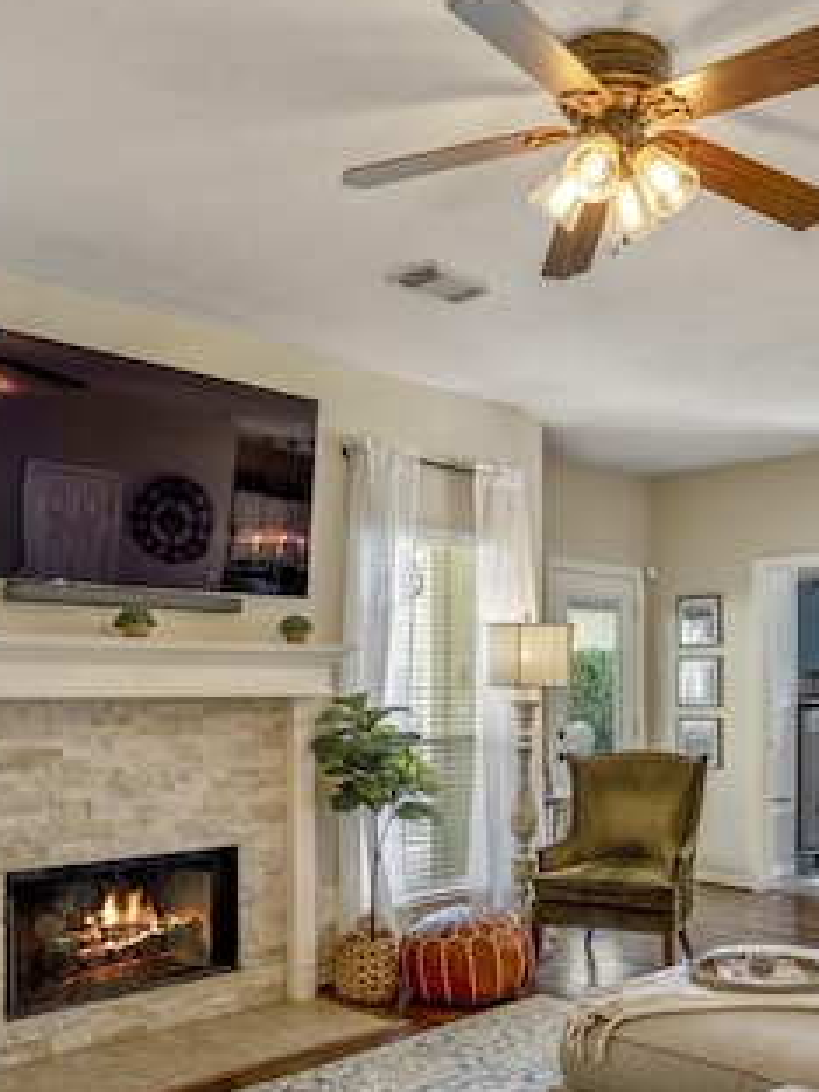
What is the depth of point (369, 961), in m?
4.391
